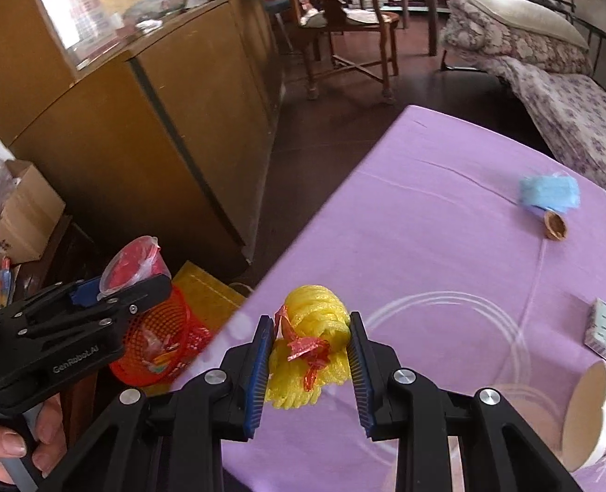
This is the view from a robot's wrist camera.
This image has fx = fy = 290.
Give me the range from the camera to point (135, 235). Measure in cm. 74.7 centimeters or so.
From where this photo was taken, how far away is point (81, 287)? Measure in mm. I'd say 160 millimeters.
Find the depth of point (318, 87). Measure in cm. Around 145.9 centimeters.
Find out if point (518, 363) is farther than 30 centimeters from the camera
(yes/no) No.
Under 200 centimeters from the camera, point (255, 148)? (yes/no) Yes.
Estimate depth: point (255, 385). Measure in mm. Somewhere near 76 millimeters.
